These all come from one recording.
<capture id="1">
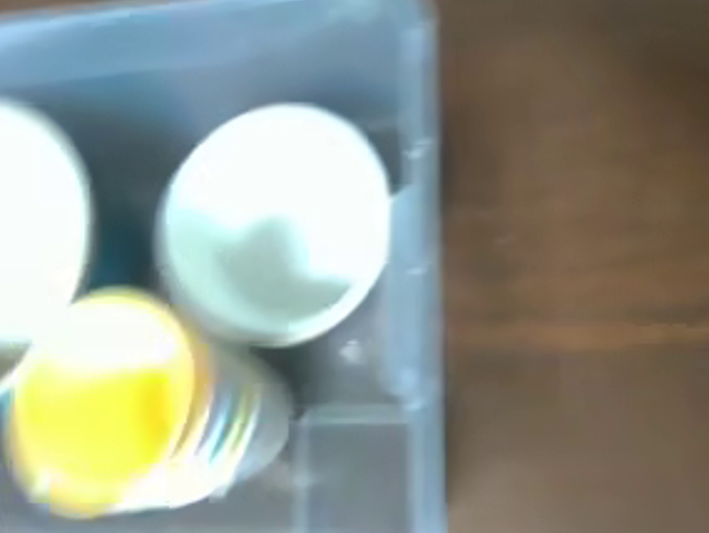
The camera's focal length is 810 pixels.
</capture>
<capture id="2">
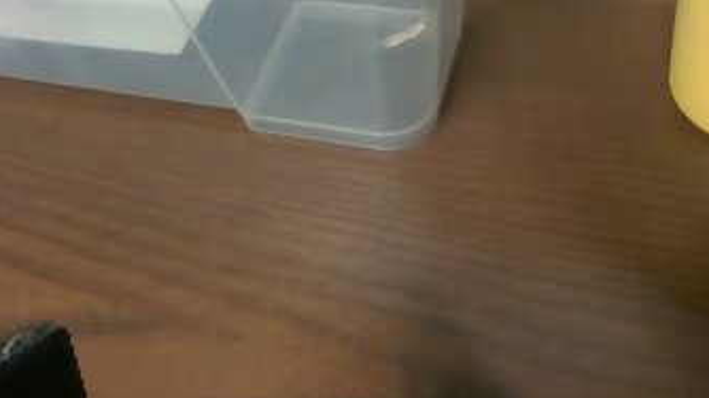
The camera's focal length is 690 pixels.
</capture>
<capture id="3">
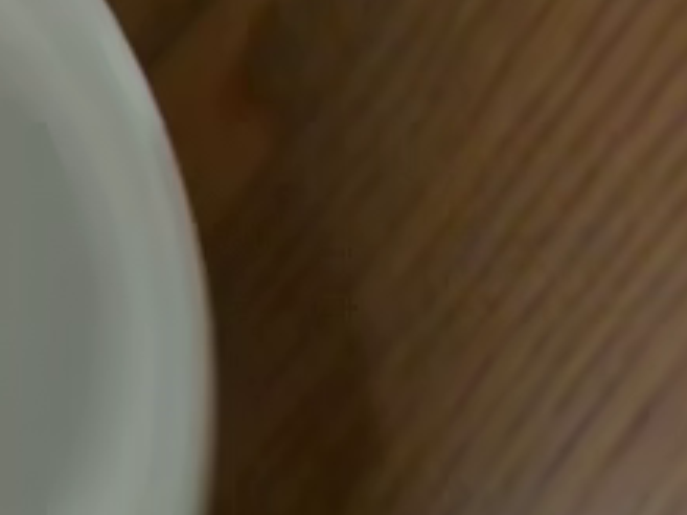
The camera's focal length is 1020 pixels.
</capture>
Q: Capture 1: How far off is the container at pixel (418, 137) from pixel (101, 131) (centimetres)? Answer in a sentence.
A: A straight line from pixel (101, 131) to the container at pixel (418, 137) would be 25.0 cm long.
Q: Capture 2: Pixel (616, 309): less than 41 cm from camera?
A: yes
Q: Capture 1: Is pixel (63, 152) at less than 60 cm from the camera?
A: yes
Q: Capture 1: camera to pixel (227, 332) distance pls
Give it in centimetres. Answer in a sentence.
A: The z-distance from the camera to pixel (227, 332) is 41.2 cm.
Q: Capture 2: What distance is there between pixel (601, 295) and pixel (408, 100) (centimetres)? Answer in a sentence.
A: From pixel (601, 295) to pixel (408, 100) it is 8.9 cm.
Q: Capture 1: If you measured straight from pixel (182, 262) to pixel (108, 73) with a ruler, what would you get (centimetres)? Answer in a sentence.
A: The distance of pixel (182, 262) from pixel (108, 73) is about 11.4 cm.
